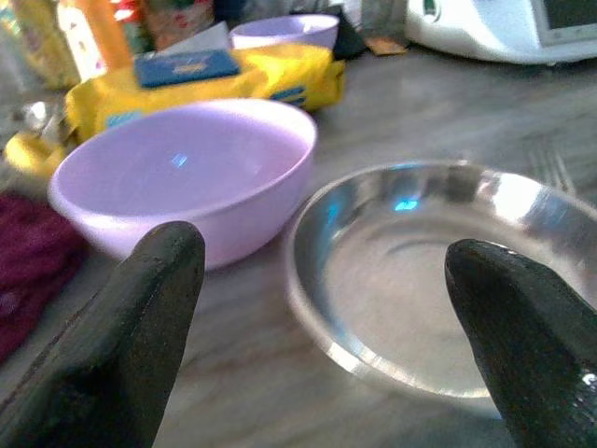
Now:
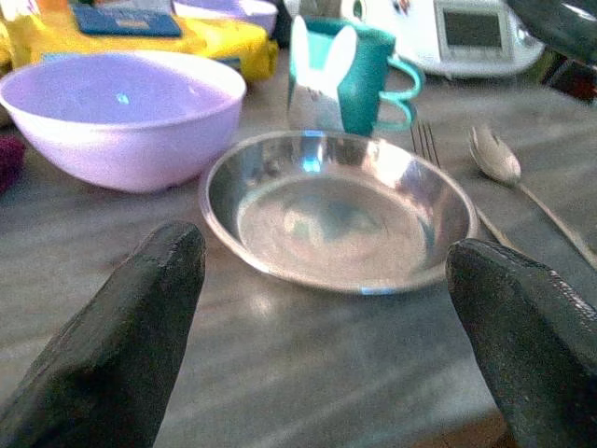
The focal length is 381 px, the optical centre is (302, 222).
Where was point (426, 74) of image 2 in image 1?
[521, 65]
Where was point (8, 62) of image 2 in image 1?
[75, 130]
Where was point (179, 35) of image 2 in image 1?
[238, 70]
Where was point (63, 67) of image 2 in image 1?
[120, 135]
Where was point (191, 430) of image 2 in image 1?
out of view
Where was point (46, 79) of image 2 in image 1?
[102, 153]
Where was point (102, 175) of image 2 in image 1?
hidden
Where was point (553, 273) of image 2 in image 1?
on the gripper
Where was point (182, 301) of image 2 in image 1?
on the gripper
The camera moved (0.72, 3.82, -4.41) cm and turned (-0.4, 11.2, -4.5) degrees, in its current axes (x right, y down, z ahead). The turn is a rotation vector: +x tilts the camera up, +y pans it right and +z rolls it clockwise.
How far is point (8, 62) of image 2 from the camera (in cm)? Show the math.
Match in image 1: (75, 130)
Lens distortion: small
With the camera's turn undone = (75, 130) rotated by (0.4, -11.2, 4.5) degrees = (-31, 89)
Parallax in x = -31 - 8 = -39 px
Pixels from centre = -31 - 302 = -333 px
Depth = (focal length × move right - pixels from centre × move ahead) / parallax = (381 × 0.72 - (-333) × (-4.41)) / (-39) = (274.32 - 1468.53) / (-39) = -1194.21 / (-39) = 30.6 cm
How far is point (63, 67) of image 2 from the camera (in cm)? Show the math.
Match in image 1: (120, 135)
Lens distortion: small
With the camera's turn undone = (120, 135) rotated by (0.4, -11.2, 4.5) degrees = (26, 102)
Parallax in x = 26 - 63 = -37 px
Pixels from centre = 26 - 302 = -276 px
Depth = (focal length × move right - pixels from centre × move ahead) / parallax = (381 × 0.72 - (-276) × (-4.41)) / (-37) = (274.32 - 1217.16) / (-37) = -942.84 / (-37) = 25.5 cm
